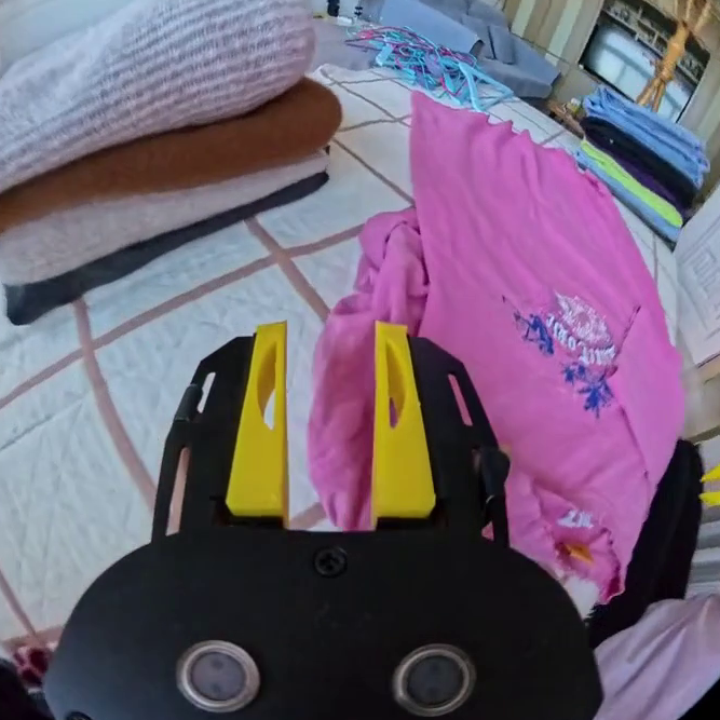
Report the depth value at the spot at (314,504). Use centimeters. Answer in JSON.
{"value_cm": 22.0}
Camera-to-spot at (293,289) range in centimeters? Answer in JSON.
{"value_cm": 28.7}
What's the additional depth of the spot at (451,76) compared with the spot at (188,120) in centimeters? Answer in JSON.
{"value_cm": 54.3}
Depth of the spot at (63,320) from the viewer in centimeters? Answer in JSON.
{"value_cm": 21.2}
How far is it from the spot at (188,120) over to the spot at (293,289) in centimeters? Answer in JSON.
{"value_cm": 18.4}
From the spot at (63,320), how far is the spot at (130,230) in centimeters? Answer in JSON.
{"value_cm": 12.5}
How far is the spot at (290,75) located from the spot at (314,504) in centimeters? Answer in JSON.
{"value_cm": 36.2}
